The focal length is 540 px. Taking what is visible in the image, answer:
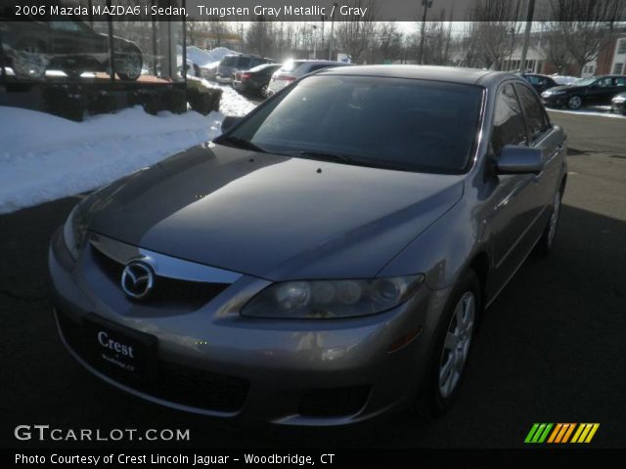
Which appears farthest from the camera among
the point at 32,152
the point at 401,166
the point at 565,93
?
the point at 565,93

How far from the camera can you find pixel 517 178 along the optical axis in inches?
127

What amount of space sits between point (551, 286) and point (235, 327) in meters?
3.11

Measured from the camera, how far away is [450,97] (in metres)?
3.26

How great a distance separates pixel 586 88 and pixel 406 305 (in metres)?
26.3

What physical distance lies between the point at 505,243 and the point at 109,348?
2.10 metres

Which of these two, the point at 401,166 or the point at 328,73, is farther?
the point at 328,73

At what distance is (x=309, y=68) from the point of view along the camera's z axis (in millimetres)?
15383

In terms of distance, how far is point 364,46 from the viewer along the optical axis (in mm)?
51344

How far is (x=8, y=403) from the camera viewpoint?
2.42 metres

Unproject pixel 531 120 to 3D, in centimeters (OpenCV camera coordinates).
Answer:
(164, -85, 406)

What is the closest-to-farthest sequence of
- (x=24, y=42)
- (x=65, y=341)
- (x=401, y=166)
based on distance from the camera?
1. (x=65, y=341)
2. (x=401, y=166)
3. (x=24, y=42)

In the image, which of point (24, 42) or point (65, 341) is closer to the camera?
point (65, 341)

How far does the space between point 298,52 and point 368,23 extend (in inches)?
622

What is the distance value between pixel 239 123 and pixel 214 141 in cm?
24

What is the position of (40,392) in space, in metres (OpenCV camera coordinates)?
(-1.26, 0.73, 2.51)

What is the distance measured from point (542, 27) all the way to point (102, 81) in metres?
45.7

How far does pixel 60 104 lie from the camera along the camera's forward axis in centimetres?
875

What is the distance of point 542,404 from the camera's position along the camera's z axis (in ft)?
8.77

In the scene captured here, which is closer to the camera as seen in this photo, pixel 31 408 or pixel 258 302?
pixel 258 302

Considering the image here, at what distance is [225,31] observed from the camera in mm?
68812

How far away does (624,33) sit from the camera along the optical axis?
51.2m

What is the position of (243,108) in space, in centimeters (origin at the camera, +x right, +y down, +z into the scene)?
(-197, -353, 1523)
